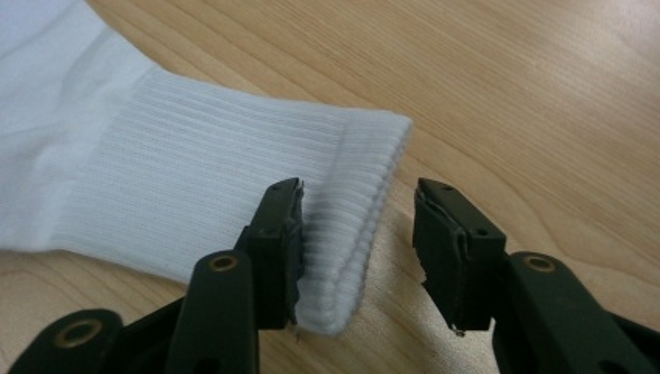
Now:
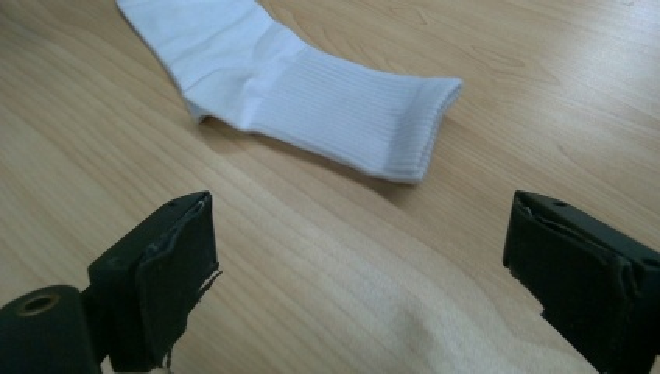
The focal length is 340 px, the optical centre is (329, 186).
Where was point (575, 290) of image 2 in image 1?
on the gripper
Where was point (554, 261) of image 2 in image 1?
on the gripper
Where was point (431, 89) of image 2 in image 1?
moved
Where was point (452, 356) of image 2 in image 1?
hidden
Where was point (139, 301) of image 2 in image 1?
on the gripper
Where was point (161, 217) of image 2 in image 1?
on the gripper
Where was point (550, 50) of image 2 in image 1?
out of view
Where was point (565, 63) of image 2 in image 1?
out of view
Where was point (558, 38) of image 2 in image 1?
out of view
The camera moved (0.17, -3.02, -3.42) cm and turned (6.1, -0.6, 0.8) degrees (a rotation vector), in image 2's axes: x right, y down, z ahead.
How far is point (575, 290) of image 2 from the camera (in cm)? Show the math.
In image 1: it moves with the camera, so can't triangulate
Depth ≈ 6.9 cm
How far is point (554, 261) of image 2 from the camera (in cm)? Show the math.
In image 1: it moves with the camera, so can't triangulate
Depth ≈ 7.3 cm
